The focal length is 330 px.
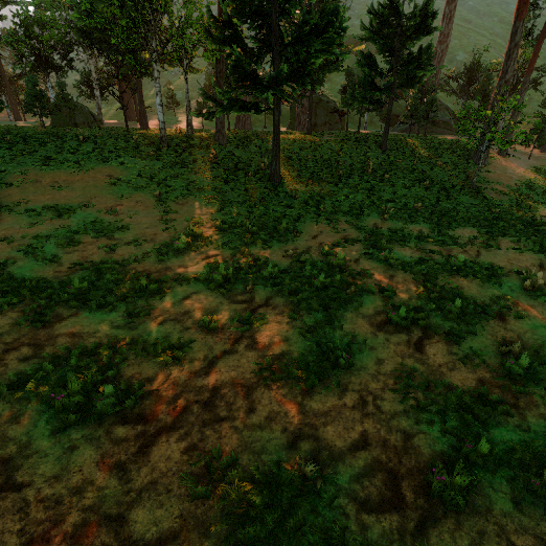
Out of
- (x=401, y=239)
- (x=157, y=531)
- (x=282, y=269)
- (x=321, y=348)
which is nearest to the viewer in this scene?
(x=157, y=531)

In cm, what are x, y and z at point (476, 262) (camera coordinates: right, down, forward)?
(745, -39, 1189)

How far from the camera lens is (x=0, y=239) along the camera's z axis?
1279 centimetres

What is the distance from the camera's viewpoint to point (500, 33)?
210ft

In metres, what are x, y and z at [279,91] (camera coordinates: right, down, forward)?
(0.34, -8.12, 15.16)

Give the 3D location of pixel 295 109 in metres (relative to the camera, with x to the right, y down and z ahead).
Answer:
(2.70, -18.98, 39.17)

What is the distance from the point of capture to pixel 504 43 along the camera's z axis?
204 ft

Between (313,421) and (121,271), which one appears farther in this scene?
(121,271)

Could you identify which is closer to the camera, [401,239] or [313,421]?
[313,421]

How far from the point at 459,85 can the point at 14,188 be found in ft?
161

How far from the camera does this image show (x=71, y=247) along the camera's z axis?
1258 cm

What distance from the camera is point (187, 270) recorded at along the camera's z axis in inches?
448

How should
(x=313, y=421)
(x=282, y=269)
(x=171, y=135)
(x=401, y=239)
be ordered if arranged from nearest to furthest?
(x=313, y=421)
(x=282, y=269)
(x=401, y=239)
(x=171, y=135)

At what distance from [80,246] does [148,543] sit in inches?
431

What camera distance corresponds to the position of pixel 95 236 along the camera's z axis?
13.3m

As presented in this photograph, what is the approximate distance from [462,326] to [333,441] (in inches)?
197

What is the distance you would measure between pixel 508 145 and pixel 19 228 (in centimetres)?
2485

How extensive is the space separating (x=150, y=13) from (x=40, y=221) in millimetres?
12543

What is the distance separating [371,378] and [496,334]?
12.6 feet

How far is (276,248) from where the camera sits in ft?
43.5

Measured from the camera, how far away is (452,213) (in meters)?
17.5

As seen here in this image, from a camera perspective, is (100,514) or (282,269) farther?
(282,269)

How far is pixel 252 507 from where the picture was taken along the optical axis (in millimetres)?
4612
